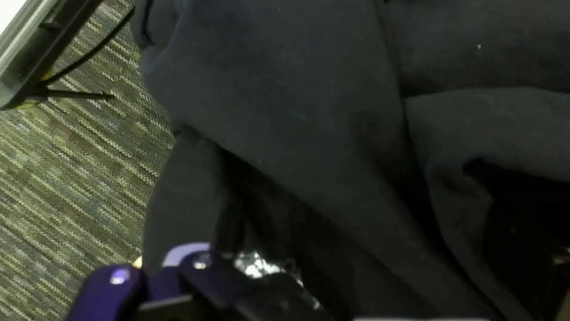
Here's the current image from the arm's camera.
**Question:** In this image, which is closer: pixel x=137, y=156 or pixel x=53, y=0?
**Answer:** pixel x=53, y=0

**Question:** Based on this photo, what's the distance between pixel x=135, y=111 and pixel x=45, y=312, in metres? Leave out the unit.
**Answer:** 0.69

**Question:** How far is pixel x=529, y=306 from me, looking through this camera, in metres? Leave out the unit.
**Answer:** 0.13

**Question:** Find the distance between pixel x=89, y=119 and the camera. (in metres) Leave out the unit.
**Answer:** 1.28

**Question:** distance from camera to pixel x=124, y=40, in metres? Leave out the unit.
**Answer:** 1.25

**Question:** What's the 3D distance pixel x=124, y=40 to pixel x=137, y=156, in metres? Leave out the unit.
**Answer:** 0.32

**Question:** I'd like the distance from the camera to pixel x=45, y=312. (in metres) Leave out the unit.
**Answer:** 1.37

**Question:** Need depth of pixel x=135, y=111 from the camera. (in metres) Leave out the unit.
**Answer:** 1.27

